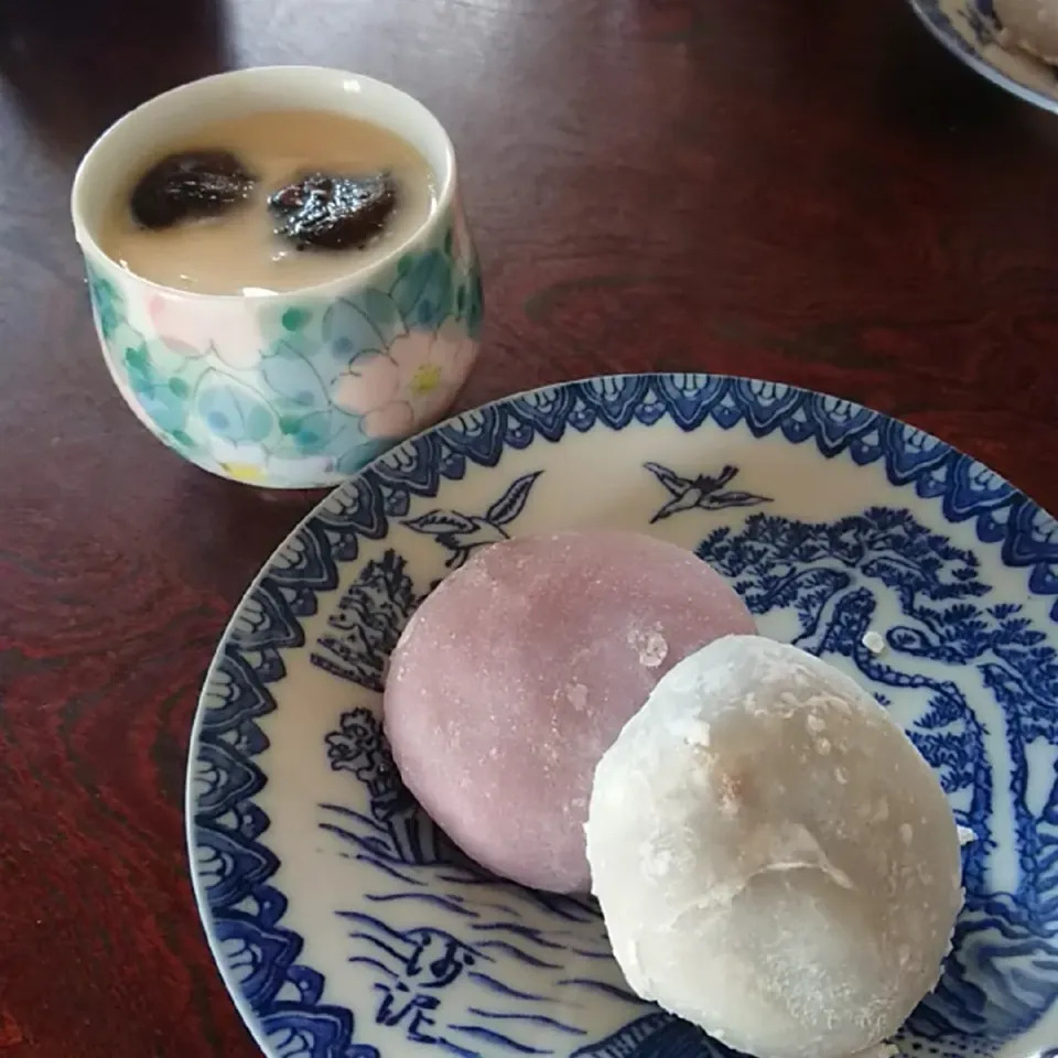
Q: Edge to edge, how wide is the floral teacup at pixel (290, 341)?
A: Looks like 79mm.
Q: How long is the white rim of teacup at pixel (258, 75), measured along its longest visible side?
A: Looks like 75mm.
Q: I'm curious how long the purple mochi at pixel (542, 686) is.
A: Roughly 62mm.
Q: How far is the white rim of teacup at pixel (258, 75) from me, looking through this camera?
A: Somewhere near 409mm.
